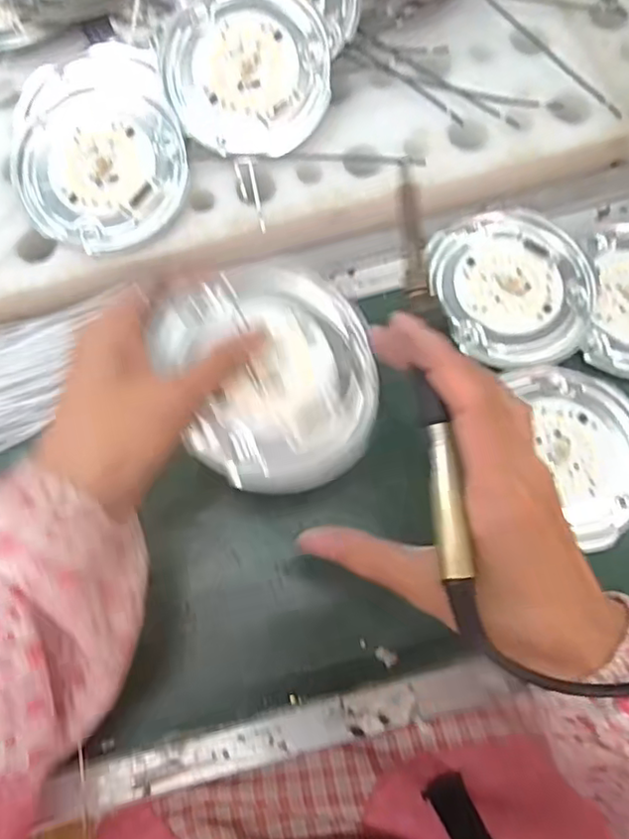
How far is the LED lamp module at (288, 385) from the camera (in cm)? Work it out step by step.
Endpoints: (152, 359), (375, 359)
Physical size ≈ 10.3 cm
Apparent size = 375 − 152 = 223 px
Focal length ≈ 620 px
Depth = focal length × physical size / apparent size = 620 × 10.3 / 223 = 28.6 cm
